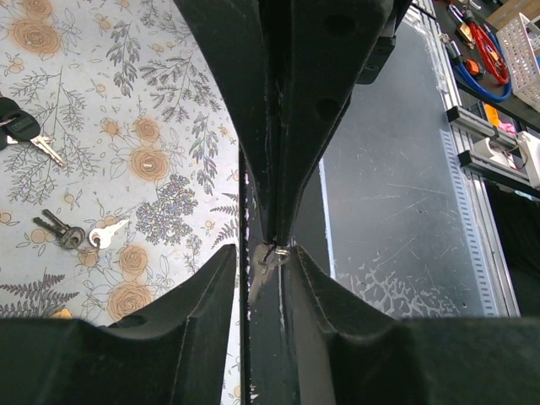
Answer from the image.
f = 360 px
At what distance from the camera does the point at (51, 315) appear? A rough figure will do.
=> 296 mm
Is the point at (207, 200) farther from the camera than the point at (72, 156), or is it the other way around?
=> the point at (207, 200)
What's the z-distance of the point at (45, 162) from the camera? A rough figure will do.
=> 336 mm
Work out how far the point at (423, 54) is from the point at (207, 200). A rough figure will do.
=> 705 mm
